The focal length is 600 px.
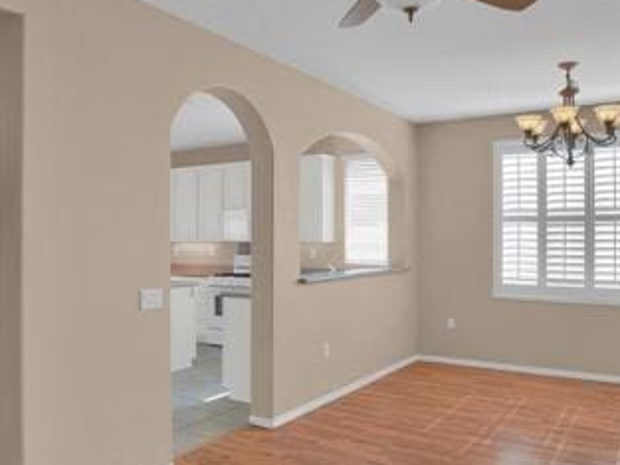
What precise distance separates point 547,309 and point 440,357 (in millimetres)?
1250

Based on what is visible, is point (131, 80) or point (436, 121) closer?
point (131, 80)

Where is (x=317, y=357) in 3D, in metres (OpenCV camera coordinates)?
(0.05, 1.03, 4.95)

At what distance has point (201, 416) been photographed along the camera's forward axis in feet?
15.3

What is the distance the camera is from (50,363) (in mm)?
2775

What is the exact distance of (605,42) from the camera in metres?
4.19

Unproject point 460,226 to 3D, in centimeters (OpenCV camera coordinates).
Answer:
(162, -6, 676)

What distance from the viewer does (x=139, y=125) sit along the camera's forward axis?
3.26 m

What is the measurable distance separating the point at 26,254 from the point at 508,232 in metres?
5.16

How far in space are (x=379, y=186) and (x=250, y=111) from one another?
3.42 m

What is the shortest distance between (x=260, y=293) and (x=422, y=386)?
2.16 meters

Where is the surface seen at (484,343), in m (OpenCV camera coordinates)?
(1.85, 1.19, 6.64)

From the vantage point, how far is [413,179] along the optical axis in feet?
22.4

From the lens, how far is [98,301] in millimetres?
3017

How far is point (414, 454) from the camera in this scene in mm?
3980

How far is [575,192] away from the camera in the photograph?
6.22 m

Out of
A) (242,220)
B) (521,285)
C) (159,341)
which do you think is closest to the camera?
(159,341)

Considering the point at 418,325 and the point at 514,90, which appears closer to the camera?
the point at 514,90

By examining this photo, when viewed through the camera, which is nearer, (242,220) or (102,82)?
(102,82)

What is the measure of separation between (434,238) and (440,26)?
3.44m

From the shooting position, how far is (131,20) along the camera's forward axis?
3201mm

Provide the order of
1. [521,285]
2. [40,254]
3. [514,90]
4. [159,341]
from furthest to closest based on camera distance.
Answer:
[521,285], [514,90], [159,341], [40,254]

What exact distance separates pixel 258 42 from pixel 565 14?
6.07ft
